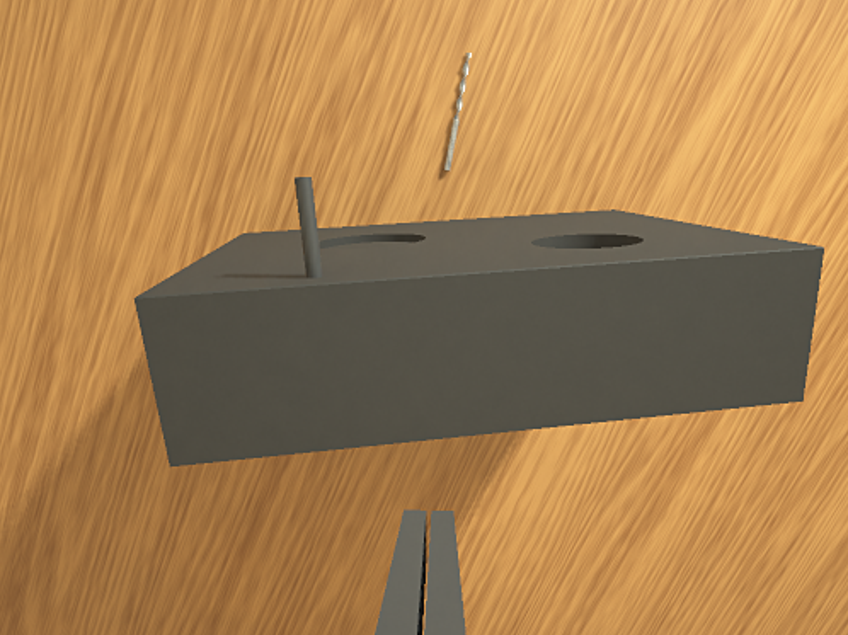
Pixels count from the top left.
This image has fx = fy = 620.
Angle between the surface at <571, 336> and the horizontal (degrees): 0 deg
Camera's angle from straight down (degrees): 14 deg
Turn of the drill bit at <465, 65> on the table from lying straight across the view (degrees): 79 deg
